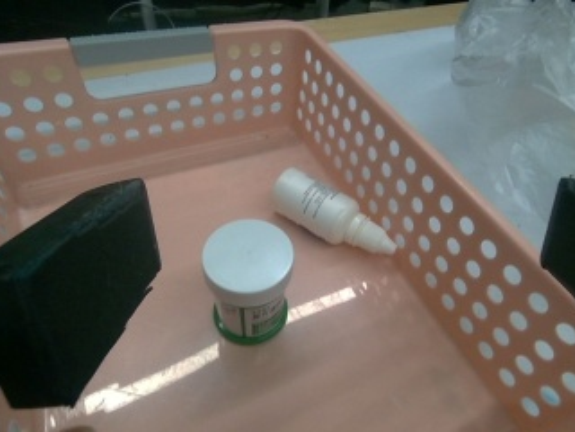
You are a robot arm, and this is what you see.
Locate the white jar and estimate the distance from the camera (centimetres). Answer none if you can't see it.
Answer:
(x=247, y=279), 16cm
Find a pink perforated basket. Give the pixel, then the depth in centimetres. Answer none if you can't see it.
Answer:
(x=489, y=270), 18cm
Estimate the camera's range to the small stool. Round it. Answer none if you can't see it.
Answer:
none
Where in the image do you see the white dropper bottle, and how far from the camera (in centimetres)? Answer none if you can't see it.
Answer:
(x=327, y=209), 23cm
